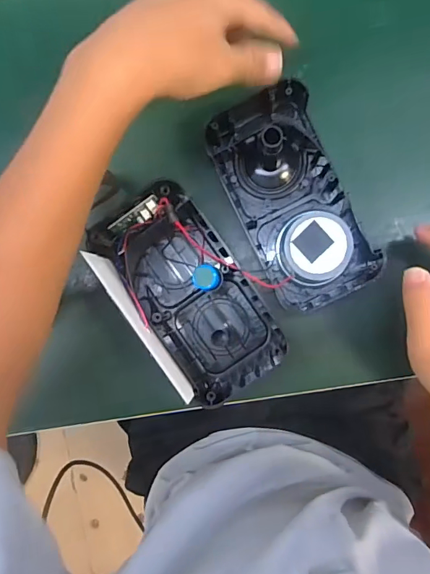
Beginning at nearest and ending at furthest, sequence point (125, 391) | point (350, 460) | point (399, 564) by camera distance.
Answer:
1. point (399, 564)
2. point (125, 391)
3. point (350, 460)

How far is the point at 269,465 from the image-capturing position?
1.392ft

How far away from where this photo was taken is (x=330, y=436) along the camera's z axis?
56.6 centimetres

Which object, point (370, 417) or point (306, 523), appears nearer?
point (306, 523)

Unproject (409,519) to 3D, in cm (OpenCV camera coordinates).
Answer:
(24.8, 29.5, 52.4)

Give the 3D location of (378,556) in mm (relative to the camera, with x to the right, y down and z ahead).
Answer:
(106, 176, 267)

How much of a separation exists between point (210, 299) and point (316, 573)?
237 millimetres

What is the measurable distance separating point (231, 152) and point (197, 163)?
0.118 ft

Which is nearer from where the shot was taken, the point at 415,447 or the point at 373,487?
the point at 373,487

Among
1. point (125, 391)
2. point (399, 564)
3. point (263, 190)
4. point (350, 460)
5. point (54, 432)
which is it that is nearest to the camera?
point (399, 564)

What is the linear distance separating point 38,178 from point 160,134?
0.174 meters

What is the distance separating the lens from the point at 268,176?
0.415 m

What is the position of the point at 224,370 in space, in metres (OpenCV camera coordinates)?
(0.009, 0.078, 0.402)

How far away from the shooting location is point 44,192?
0.262 m

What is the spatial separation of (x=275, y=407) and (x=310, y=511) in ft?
0.868

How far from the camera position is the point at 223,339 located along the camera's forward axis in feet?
1.329

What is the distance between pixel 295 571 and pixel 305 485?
0.669ft

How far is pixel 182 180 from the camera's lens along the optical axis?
42.0 cm

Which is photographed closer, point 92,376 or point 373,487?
point 92,376

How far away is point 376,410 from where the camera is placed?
55.6 centimetres

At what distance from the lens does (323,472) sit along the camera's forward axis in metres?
0.468

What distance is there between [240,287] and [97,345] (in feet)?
0.529

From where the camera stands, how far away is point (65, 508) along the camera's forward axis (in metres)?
1.146
